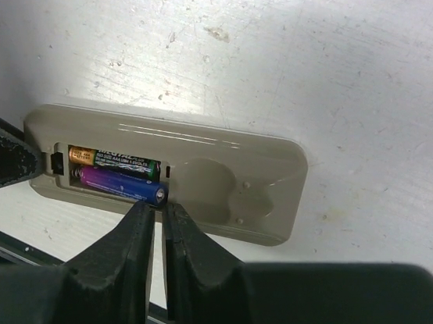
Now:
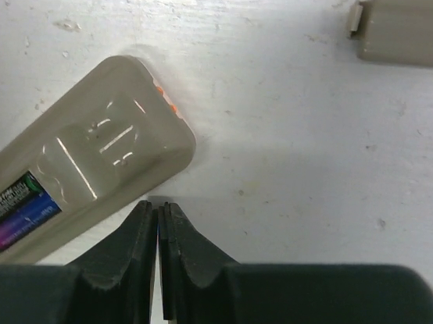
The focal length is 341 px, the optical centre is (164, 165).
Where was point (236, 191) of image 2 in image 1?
[320, 215]
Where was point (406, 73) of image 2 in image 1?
out of view
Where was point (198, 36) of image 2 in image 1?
[338, 77]
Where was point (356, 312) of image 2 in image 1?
on the gripper
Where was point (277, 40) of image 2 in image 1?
[409, 99]
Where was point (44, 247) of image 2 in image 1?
hidden
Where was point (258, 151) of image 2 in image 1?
[354, 186]
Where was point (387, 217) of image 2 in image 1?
out of view
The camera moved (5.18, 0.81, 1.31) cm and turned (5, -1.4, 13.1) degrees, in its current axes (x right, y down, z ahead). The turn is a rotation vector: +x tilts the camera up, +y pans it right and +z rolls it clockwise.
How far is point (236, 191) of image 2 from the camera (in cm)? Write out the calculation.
Match in image 1: (320, 215)
Lens distortion: small
Corrected for the turn = (320, 215) rotated by (-5, 1.4, -13.1) degrees = (343, 208)
Disparity in x = 343 - 236 = 107 px
Pixels from centre = 343 - 164 = 179 px
Depth = (focal length · move right - pixels from centre · move ahead) / disparity = (341 · 5.18 - 179 · 1.31) / 107 = (1766.38 - 234.49) / 107 = 1531.89 / 107 = 14.3 cm
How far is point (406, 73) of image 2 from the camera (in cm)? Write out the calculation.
Match in image 1: out of view, so can't triangulate
Depth by eye ≈ 11.3 cm
